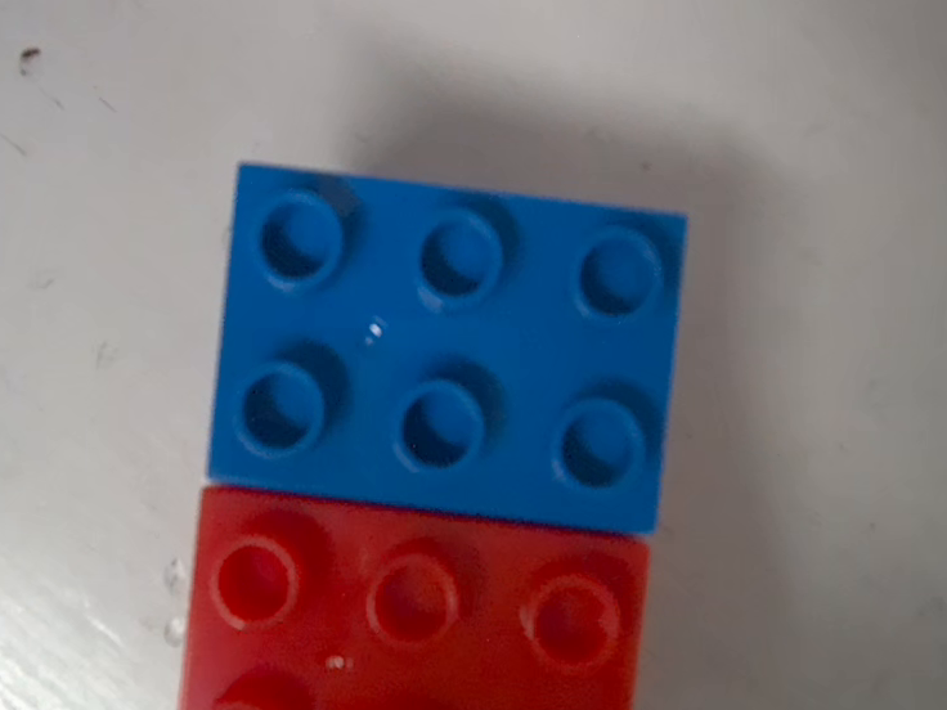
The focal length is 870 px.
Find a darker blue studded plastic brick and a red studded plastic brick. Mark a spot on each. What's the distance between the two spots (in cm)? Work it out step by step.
Darker blue studded plastic brick: pixel (447, 337), depth ≈ 9.5 cm
Red studded plastic brick: pixel (412, 654), depth ≈ 9.7 cm
Difference in the image plane ≈ 3.3 cm
Depth difference = 9.7 − 9.5 = 0.2 cm
Distance = √(difference in the image plane² + depth difference²) = √(3.3² + 0.2²) = 3.3 cm
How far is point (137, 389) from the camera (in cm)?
11.9
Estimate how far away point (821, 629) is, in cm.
12.4
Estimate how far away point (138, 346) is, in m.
0.118
